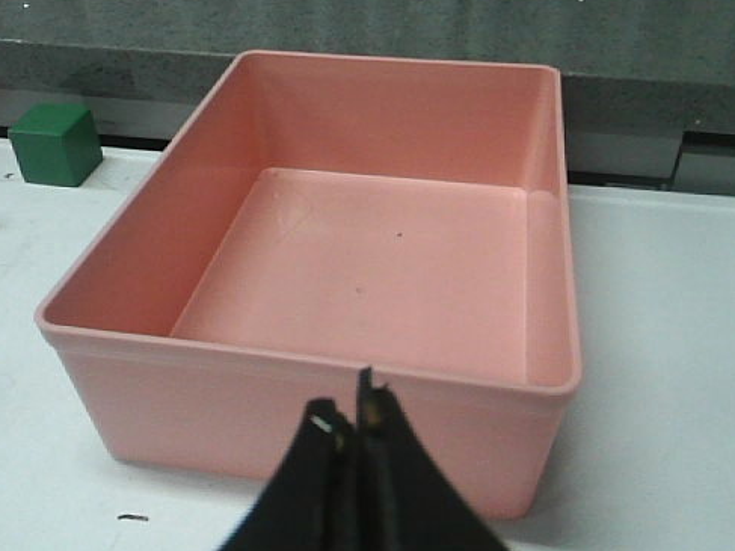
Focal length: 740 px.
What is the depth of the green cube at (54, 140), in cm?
63.7
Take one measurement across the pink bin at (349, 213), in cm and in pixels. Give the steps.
Real span: about 23.9 cm
Edges: (72, 268), (573, 294)
Span in the image = sqrt((573 - 72)^2 + (294 - 268)^2) = 502 px
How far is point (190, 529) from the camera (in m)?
0.364
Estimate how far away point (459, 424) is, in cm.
31.8
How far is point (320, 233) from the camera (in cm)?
55.2
